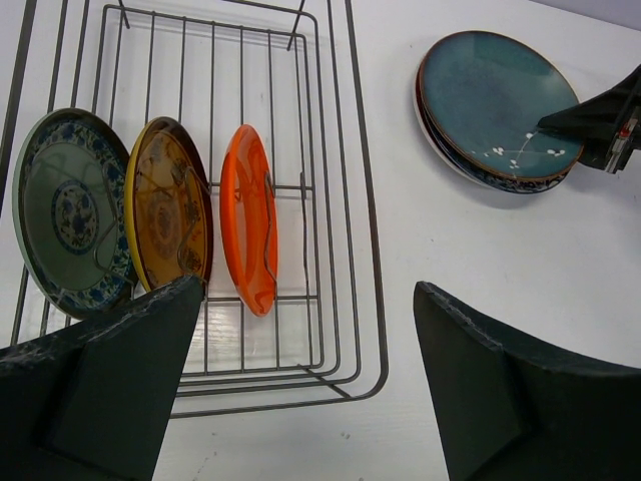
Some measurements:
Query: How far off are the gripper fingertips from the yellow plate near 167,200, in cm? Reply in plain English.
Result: Straight-line range from the fingertips to the yellow plate near 167,200: 19.9 centimeters.
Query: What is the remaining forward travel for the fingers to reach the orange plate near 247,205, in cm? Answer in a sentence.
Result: Depth-wise, along the approach, the orange plate near 247,205 lies in front of the fingers by 11.9 centimeters.
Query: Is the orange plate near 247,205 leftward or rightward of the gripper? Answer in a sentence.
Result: For alignment with the orange plate near 247,205, the direction of travel is left.
